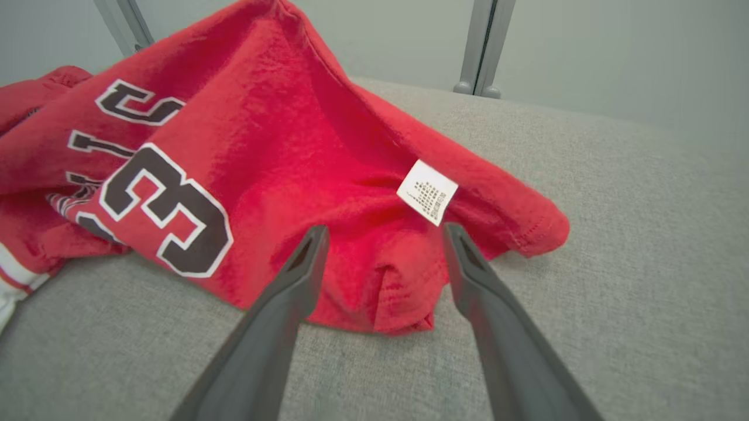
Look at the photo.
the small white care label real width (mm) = 26
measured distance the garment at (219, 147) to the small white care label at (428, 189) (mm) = 118
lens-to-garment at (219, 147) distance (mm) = 161
